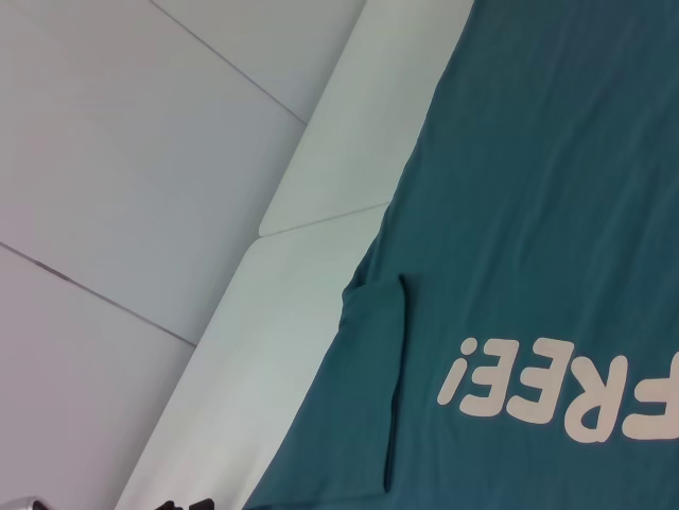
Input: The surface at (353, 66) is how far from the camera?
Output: 97.6 cm or so.
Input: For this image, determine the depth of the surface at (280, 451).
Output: Its depth is about 55.2 cm.
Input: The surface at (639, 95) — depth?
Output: 45.1 cm or so.
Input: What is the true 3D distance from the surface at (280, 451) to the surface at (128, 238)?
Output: Around 43.0 cm.
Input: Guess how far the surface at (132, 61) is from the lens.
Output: Estimated at 87.2 cm.
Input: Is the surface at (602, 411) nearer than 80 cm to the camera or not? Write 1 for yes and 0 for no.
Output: 1
